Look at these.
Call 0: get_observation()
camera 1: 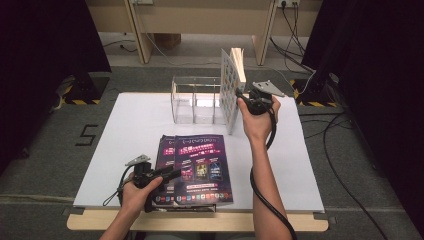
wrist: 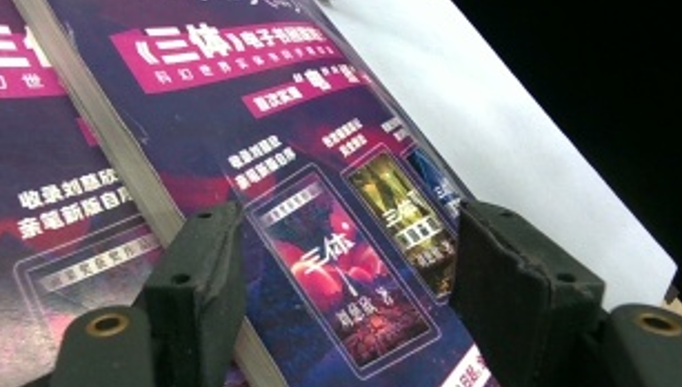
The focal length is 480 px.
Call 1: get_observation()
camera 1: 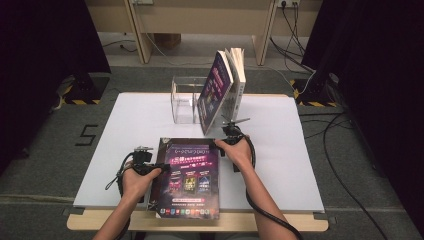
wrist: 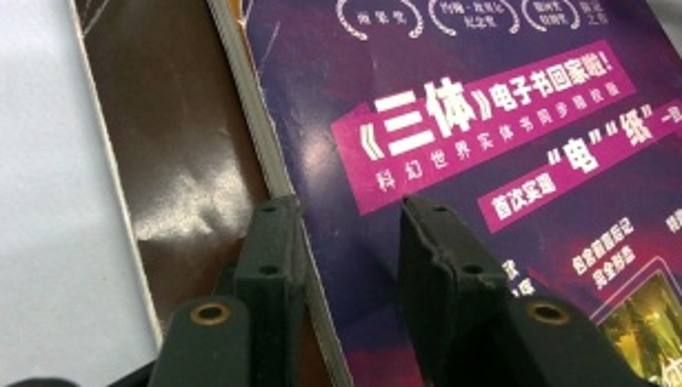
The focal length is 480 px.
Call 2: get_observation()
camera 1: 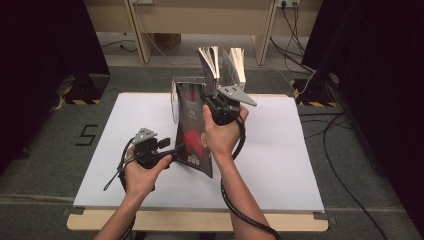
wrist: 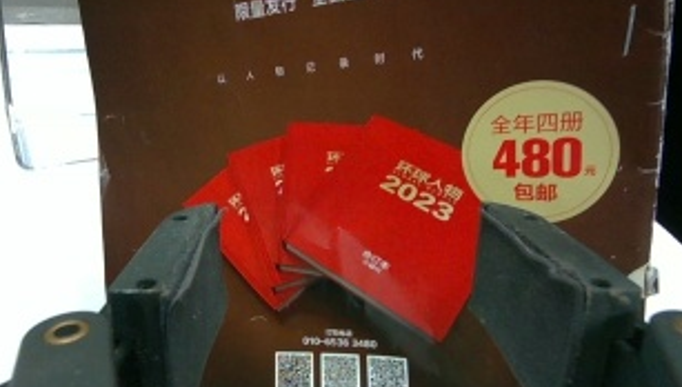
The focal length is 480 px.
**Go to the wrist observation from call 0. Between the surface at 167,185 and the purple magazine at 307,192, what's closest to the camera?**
the surface at 167,185

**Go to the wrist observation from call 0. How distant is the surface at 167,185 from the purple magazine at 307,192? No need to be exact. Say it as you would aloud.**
five centimetres

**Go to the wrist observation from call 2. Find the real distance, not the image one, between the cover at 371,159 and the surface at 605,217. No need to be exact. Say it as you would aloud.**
eight centimetres

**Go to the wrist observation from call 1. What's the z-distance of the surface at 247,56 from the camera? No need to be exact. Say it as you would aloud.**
ten centimetres

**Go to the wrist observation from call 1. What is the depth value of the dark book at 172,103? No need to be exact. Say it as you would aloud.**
ten centimetres

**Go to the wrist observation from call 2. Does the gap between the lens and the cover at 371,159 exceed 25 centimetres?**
no

